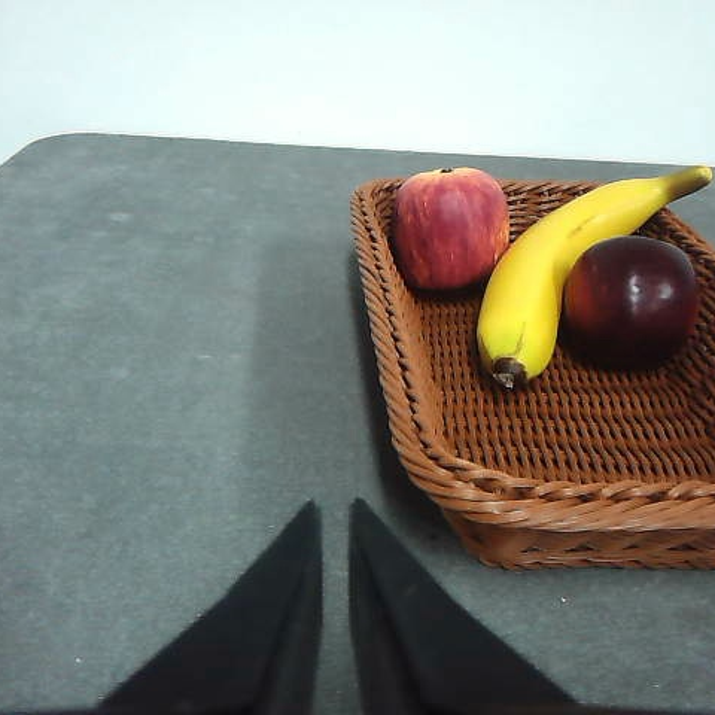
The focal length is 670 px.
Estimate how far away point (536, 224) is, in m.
0.392
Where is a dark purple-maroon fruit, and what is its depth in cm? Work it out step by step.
Position in the image: (633, 298)
Opposite edges: (614, 364), (646, 237)
Size in the image = √((646 - 614)² + (364 - 237)²) = 131 px
True size ≈ 6.4 cm
Distance from the camera = focal length × true size / size in the image = 670 × 6.4 / 131 = 32.7 cm
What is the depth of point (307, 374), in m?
0.354
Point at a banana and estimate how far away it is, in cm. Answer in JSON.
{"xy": [548, 268], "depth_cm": 35.4}
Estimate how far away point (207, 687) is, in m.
0.069
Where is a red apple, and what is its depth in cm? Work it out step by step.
Position in the image: (452, 225)
Opposite edges: (444, 171), (458, 288)
Size in the image = √((458 - 444)² + (288 - 171)²) = 118 px
True size ≈ 6.5 cm
Distance from the camera = focal length × true size / size in the image = 670 × 6.5 / 118 = 36.9 cm
